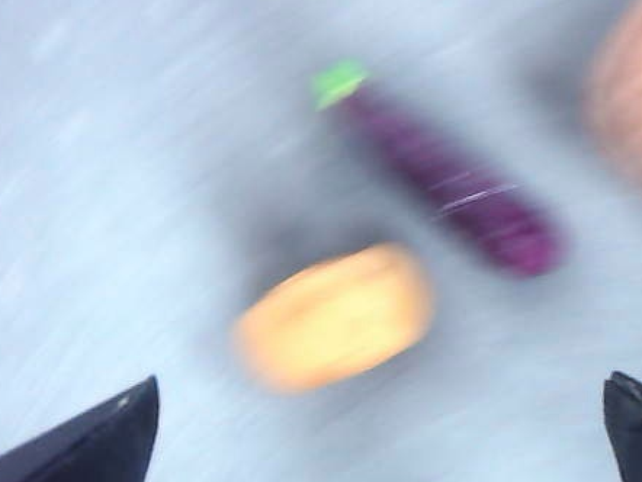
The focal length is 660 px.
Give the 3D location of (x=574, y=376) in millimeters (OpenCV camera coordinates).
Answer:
(127, 68, 319)

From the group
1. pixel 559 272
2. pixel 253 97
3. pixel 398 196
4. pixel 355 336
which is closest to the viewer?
pixel 355 336

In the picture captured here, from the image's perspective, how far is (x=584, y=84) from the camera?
360 mm

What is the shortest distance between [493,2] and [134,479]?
352 mm

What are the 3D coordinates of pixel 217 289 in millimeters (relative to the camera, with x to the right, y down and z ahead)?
(-59, 28, 383)

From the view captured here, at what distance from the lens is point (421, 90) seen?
38.5 cm

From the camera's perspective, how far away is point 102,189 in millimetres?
421

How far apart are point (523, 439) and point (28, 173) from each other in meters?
0.338

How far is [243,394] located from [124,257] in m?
0.112

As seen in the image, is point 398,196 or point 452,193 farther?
point 398,196

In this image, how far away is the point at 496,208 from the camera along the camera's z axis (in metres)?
0.315

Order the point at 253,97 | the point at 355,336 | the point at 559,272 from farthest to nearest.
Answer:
the point at 253,97
the point at 559,272
the point at 355,336

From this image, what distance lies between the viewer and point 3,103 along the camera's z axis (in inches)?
18.06

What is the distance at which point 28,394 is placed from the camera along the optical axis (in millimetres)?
395

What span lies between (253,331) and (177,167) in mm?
137

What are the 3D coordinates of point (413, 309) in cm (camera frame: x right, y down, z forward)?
(4.5, 3.4, 31.6)

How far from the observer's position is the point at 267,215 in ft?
1.270

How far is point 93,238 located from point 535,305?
0.262m

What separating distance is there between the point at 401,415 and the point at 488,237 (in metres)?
0.103

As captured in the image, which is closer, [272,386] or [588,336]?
[588,336]

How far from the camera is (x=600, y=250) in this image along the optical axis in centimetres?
33.3

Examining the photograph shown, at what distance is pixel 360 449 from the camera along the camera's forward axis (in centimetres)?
33.6
